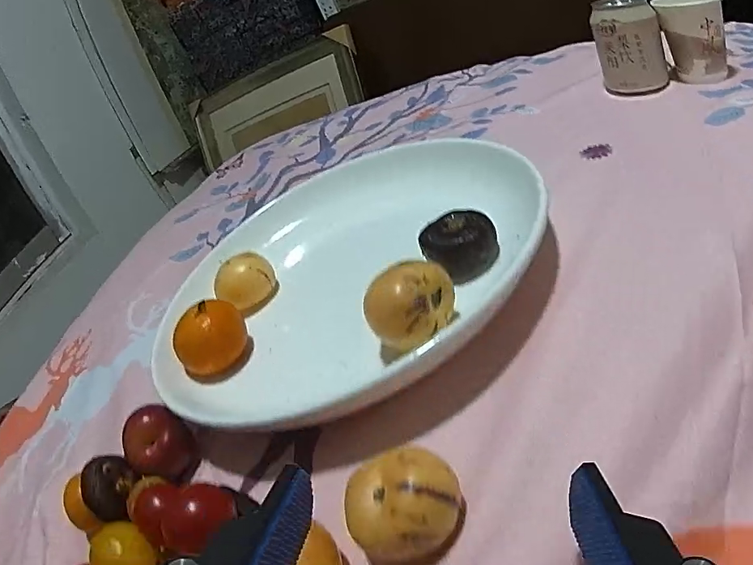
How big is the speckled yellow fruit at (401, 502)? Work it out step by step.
Actual size ≈ 4.0 cm
Edges: (379, 454), (428, 561)
Apparent size = √((428 − 379)² + (561 − 454)²) = 118 px
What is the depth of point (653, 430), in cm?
16.3
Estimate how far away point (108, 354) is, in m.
0.368
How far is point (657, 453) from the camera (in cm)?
15.3
